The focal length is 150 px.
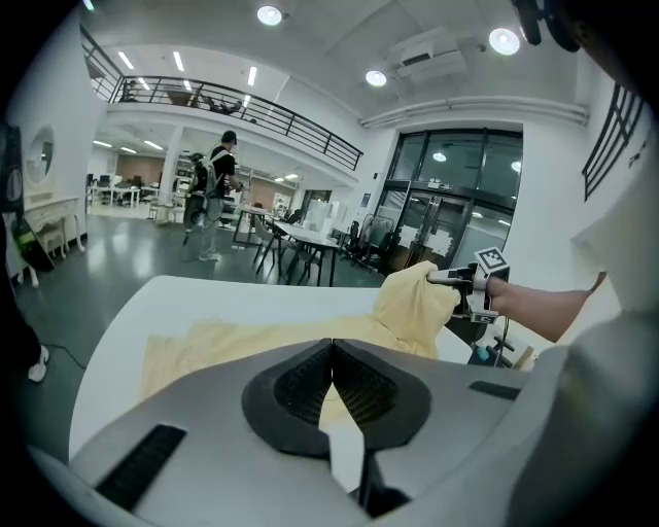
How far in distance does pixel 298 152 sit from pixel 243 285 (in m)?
4.73

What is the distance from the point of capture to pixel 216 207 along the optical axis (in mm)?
1766

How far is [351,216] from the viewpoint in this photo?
5.23 m

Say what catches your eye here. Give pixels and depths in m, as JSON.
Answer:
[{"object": "pants", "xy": [256, 339], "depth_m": 0.316}]

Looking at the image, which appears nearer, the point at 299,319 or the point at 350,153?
the point at 299,319

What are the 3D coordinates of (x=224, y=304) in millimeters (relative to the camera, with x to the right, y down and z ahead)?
(-307, 121, 394)

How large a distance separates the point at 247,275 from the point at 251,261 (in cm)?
49.6

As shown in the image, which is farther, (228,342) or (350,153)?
(350,153)

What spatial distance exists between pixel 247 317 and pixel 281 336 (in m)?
0.11

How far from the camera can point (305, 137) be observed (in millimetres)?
3893

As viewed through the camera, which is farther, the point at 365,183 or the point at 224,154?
the point at 365,183

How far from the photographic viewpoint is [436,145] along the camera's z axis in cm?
328.0

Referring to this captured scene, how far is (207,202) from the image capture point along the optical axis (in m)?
1.69

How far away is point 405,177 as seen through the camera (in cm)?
411.3

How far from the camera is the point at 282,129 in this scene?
3.49 metres

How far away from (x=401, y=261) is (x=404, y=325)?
3946 mm

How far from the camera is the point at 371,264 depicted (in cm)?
456.8

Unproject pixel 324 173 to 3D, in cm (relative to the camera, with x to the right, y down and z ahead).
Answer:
(-19.8, -289.5, 465.2)
